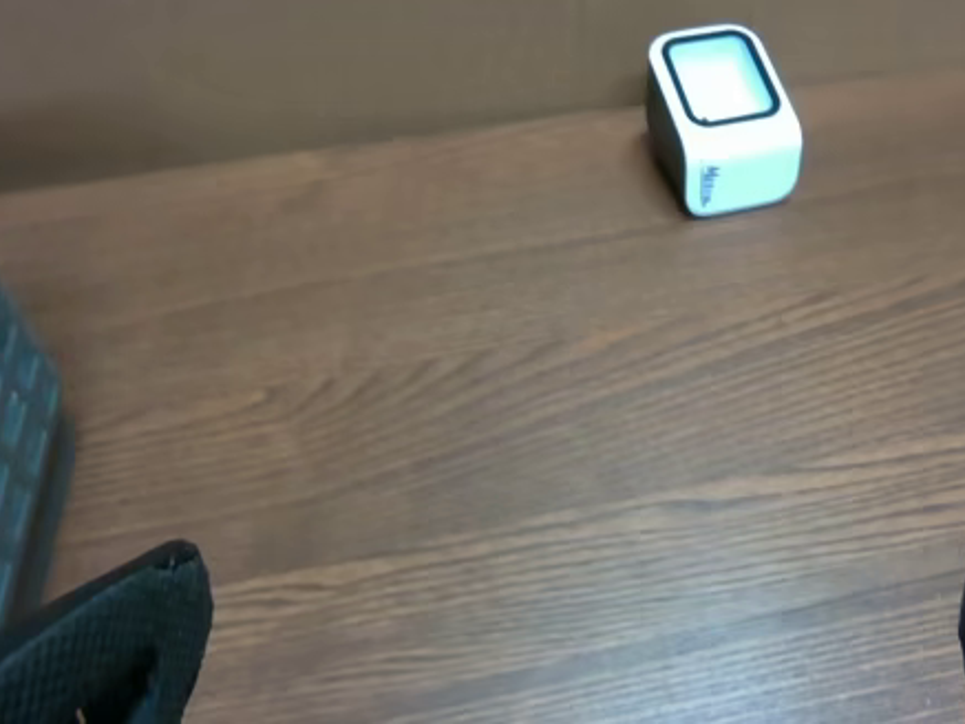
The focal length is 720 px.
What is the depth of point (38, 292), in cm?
49.6
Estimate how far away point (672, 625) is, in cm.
33.9
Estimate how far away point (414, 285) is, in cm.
49.2
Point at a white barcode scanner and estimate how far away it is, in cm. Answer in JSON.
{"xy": [725, 126], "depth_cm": 49.8}
